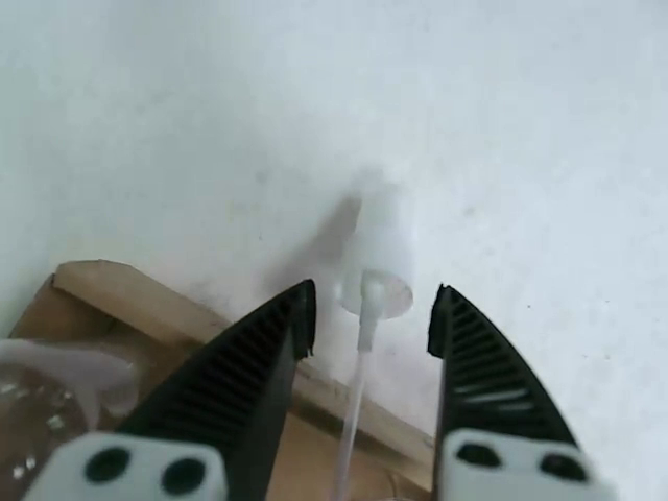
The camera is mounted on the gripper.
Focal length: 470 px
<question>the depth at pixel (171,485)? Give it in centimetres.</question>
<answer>I'd estimate 7.2 centimetres.</answer>
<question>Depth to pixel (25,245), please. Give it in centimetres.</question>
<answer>Maybe 16.5 centimetres.</answer>
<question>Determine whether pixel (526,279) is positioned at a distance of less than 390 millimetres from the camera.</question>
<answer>yes</answer>
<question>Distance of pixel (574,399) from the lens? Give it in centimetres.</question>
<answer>It's 17.1 centimetres away.</answer>
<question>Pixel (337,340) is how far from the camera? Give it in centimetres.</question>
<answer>The depth is 16.6 centimetres.</answer>
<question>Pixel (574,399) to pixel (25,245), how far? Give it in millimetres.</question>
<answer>It's about 201 millimetres.</answer>
